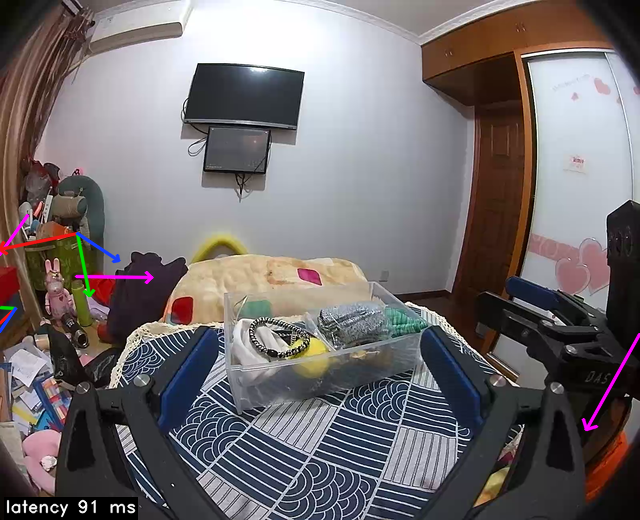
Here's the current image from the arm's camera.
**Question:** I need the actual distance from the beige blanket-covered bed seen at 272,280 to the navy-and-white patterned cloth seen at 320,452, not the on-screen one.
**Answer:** 0.639 m

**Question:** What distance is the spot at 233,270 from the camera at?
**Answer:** 0.800 m

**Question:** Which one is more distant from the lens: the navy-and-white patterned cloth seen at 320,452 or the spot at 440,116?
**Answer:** the spot at 440,116

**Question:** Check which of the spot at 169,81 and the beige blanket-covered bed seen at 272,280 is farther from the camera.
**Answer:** the spot at 169,81

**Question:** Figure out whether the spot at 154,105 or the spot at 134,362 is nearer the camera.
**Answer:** the spot at 134,362

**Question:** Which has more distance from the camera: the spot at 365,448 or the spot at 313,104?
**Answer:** the spot at 313,104

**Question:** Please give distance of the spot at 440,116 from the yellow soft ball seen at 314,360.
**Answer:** 2.382 m

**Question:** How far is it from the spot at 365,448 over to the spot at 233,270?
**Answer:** 0.715 m

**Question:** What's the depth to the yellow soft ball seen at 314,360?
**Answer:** 0.234 m

